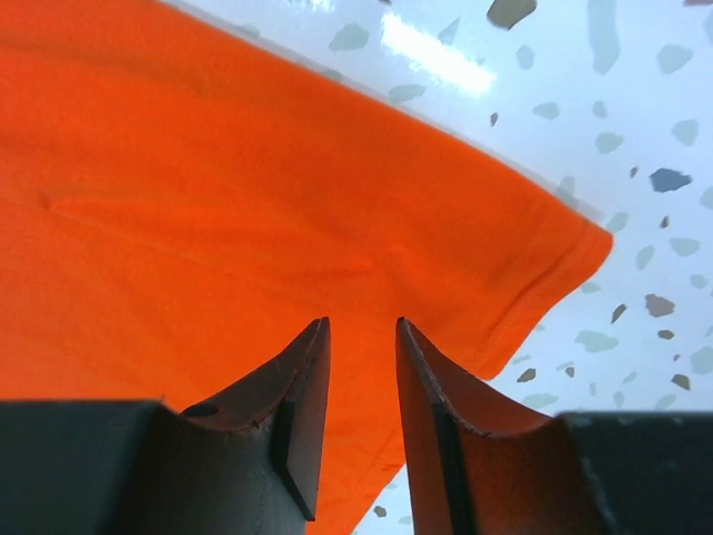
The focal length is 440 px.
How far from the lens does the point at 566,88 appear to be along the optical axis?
0.594 ft

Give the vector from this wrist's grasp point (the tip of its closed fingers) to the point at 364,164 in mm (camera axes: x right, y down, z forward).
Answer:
(1, -66, 43)

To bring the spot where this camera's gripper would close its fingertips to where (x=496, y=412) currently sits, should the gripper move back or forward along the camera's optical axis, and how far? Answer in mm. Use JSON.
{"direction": "back", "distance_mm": 77}

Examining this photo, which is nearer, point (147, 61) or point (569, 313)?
point (147, 61)

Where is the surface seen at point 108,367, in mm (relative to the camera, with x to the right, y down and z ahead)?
(-143, 52, 242)

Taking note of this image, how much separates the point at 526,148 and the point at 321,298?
0.394 ft

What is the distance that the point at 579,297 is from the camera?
23.2cm

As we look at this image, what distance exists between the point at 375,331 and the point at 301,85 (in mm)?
127

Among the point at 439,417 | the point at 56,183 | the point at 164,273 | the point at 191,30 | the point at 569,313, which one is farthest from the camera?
the point at 569,313

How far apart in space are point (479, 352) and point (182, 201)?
17.0 centimetres

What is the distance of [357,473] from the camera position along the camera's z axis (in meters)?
0.292

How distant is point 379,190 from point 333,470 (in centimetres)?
19.3

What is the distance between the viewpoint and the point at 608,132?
0.191 m

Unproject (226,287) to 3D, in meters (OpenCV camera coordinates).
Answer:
(-0.070, 0.006, 0.220)

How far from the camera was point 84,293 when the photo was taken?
21.8 centimetres

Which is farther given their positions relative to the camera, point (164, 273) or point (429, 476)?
point (164, 273)

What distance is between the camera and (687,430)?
0.032 meters

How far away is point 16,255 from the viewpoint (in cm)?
20.6

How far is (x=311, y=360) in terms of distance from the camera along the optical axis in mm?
103

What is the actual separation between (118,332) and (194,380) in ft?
0.158

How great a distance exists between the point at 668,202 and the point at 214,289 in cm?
22.6

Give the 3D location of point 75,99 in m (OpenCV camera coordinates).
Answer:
(-0.115, -0.069, 0.171)

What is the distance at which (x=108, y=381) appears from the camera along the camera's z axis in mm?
248

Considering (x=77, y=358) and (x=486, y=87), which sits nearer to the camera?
(x=486, y=87)

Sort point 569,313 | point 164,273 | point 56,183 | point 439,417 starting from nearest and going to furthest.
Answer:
1. point 439,417
2. point 56,183
3. point 164,273
4. point 569,313

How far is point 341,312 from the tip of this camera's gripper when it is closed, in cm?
8.2

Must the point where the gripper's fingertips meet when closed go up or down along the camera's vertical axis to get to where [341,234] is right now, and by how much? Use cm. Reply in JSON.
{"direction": "up", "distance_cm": 3.7}
